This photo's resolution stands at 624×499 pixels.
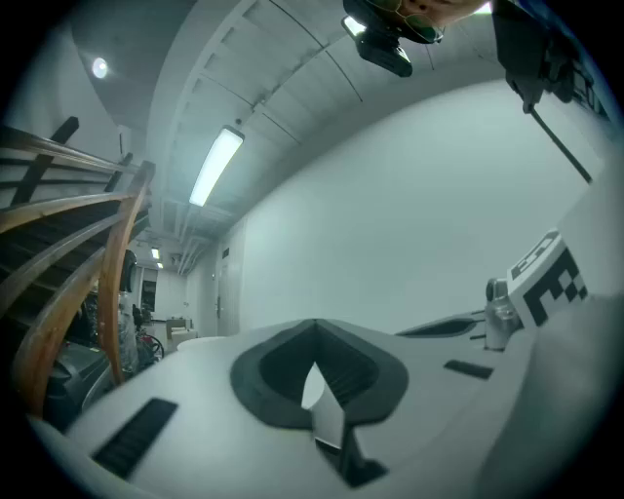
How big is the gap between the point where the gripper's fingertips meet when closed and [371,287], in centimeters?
56.7

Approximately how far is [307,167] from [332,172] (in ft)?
0.91

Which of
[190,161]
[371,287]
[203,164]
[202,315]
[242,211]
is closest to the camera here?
[371,287]

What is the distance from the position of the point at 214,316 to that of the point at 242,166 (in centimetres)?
207.4

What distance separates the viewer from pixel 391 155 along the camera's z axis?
63.5cm

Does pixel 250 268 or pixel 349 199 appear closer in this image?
pixel 349 199

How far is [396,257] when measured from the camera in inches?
22.17

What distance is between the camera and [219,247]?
206.4 centimetres

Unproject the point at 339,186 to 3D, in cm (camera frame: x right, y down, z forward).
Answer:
(15.6, -36.5, 81.6)

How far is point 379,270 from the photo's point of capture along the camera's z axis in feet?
1.97

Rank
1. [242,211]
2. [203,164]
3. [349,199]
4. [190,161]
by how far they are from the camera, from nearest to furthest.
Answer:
[349,199], [203,164], [190,161], [242,211]

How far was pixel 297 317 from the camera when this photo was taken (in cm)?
83.6

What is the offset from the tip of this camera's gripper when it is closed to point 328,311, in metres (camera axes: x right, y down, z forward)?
(0.069, 0.270, 0.612)

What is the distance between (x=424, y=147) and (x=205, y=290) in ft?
11.11

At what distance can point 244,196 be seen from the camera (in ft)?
5.79

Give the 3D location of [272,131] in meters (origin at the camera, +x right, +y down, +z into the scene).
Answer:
(-0.343, -0.996, 1.023)

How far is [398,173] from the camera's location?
605mm

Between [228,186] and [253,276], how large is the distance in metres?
1.15

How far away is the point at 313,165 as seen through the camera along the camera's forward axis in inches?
39.41

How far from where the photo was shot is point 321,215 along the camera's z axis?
863mm

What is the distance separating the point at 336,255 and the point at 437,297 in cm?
48.3

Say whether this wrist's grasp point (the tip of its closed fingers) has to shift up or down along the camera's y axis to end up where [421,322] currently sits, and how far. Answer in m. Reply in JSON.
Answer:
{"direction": "down", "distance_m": 0.225}

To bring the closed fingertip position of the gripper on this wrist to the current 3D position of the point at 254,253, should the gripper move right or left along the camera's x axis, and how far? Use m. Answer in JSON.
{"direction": "left", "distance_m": 0.539}

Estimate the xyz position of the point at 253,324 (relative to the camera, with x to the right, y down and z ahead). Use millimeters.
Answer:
(-521, 654, 1141)

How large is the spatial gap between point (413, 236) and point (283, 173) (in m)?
1.17

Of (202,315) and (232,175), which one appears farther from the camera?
(202,315)

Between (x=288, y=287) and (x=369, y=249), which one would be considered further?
(x=288, y=287)
